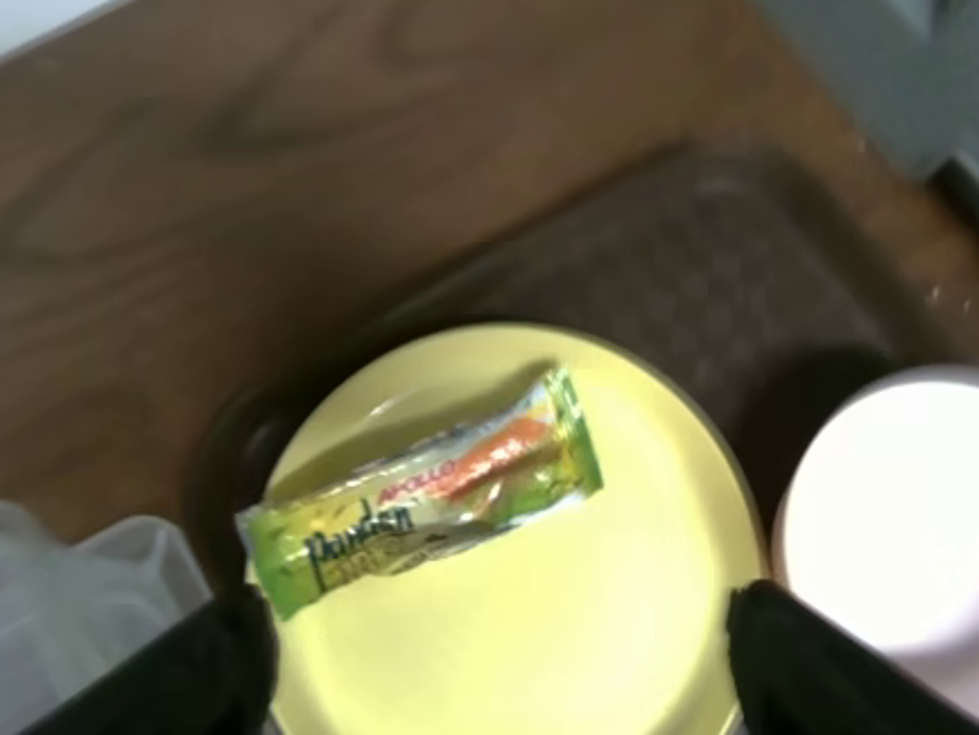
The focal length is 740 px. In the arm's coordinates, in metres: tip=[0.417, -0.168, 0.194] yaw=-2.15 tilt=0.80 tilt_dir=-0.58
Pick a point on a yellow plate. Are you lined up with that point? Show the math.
Yellow plate: pixel (532, 652)
Spot straight below the gripper: (489, 620)
Error right in the picture ≈ 0.017 m
Error up in the picture ≈ -0.012 m
Picture right, in the arm's axes = (cos(yaw), sin(yaw)) = (cos(-2.15), sin(-2.15)) = (-0.547, -0.837)
Picture up, in the arm's axes = (-sin(yaw), cos(yaw)) = (0.837, -0.547)
Move = error right · picture right + error up · picture up = 0.017 · (-0.547, -0.837) + (-0.012) · (0.837, -0.547) = (-0.019, -0.008) m
New position = tip + move = (0.417, -0.168) + (-0.019, -0.008) = (0.398, -0.176) m
Length of the move = √((-0.019)² + (-0.008)²) = 0.021 m
Lined up (within 0.02 m)? 0.021 ≥ 0.02, so no
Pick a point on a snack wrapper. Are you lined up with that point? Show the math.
Snack wrapper: pixel (428, 503)
Spot straight below the gripper: (489, 620)
Error right in the picture ≈ -0.024 m
Error up in the picture ≈ 0.042 m
Picture right, in the arm's axes = (cos(yaw), sin(yaw)) = (cos(-2.15), sin(-2.15)) = (-0.547, -0.837)
Picture up, in the arm's axes = (-sin(yaw), cos(yaw)) = (0.837, -0.547)
Move = error right · picture right + error up · picture up = -0.024 · (-0.547, -0.837) + 0.042 · (0.837, -0.547) = (0.048, -0.003) m
New position = tip + move = (0.417, -0.168) + (0.048, -0.003) = (0.465, -0.171) m
Length of the move = √(0.048² + (-0.003)²) = 0.048 m
Lined up (within 0.02 m)? 0.048 ≥ 0.02, so no
